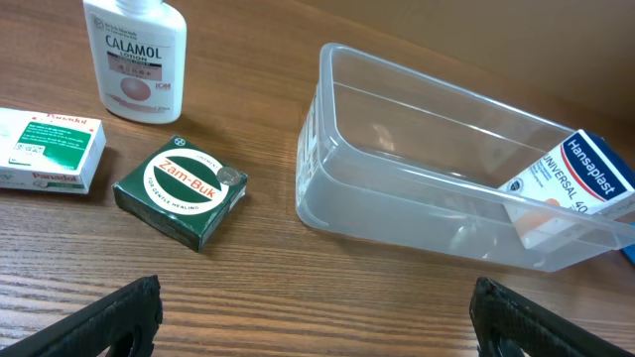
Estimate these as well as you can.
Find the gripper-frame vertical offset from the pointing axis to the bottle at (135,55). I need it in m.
It's 0.052 meters up in the gripper's frame.
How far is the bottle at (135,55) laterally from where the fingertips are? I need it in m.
That's 0.126 meters to the left.
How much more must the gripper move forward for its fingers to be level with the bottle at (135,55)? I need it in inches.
Still 6.5 inches.
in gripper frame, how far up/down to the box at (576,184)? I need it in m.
Shift 0.073 meters down.
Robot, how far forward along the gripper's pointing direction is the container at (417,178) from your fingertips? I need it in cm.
Roughly 11.5 centimeters ahead of the tips.
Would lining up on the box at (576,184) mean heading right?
yes
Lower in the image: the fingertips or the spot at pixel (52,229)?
In the image, the fingertips appear lower than the spot at pixel (52,229).
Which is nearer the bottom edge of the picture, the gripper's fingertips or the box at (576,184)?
The gripper's fingertips are closer to the bottom edge than the box at (576,184).
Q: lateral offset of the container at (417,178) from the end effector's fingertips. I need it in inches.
Maybe 2.5 inches to the right.
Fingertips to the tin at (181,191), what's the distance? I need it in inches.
6.0 inches from the fingertips.
